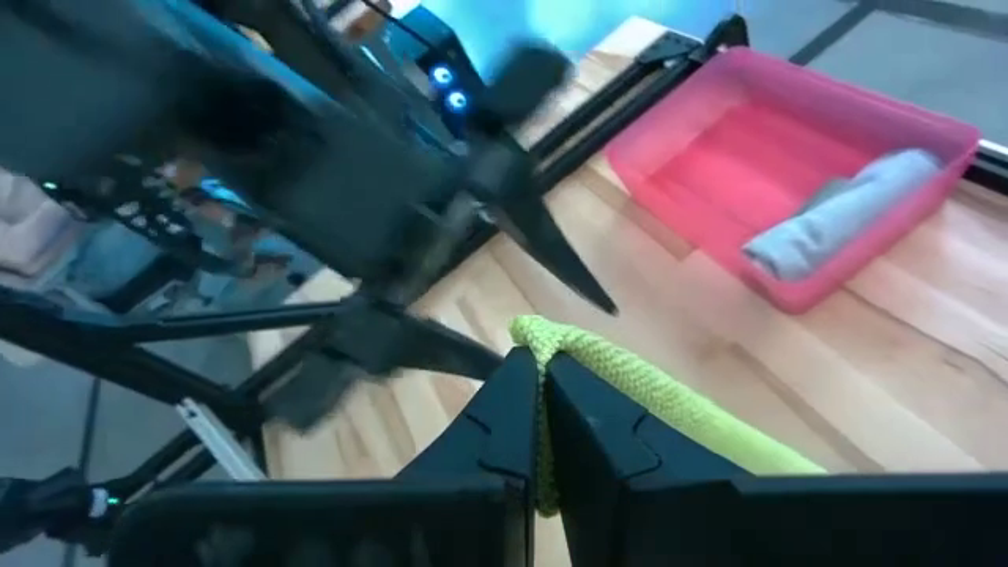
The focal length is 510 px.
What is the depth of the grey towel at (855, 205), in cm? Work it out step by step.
Actual span ≈ 15.3 cm
Edges: (764, 268), (929, 154)
Apparent span = √((929 - 764)² + (268 - 154)²) = 201 px
Distance = focal length × actual span / apparent span = 510 × 15.3 / 201 = 38.8 cm
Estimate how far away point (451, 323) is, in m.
0.602
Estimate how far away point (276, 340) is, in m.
0.681
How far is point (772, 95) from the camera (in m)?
0.540
